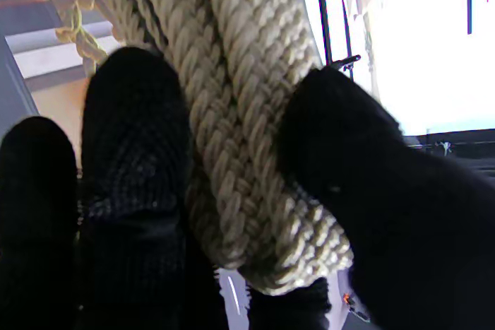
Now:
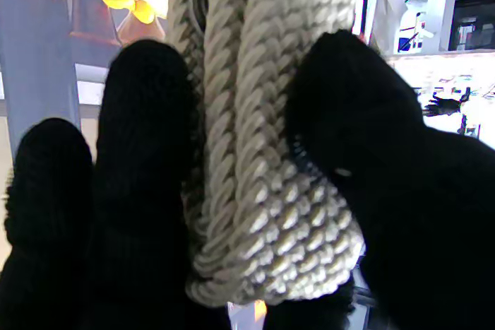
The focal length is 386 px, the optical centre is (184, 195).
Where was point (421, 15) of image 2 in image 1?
out of view
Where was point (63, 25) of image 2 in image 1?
out of view
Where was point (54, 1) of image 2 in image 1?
out of view
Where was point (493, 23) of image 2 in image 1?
out of view
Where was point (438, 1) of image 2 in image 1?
out of view
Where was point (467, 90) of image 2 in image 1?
out of view
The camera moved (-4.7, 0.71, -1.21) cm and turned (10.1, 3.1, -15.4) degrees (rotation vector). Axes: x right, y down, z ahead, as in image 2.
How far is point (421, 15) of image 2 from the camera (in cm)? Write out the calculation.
Match in image 1: out of view, so can't triangulate
Depth by eye ≈ 290.1 cm
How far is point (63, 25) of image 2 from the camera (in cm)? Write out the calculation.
Match in image 1: out of view, so can't triangulate
Depth by eye ≈ 42.9 cm
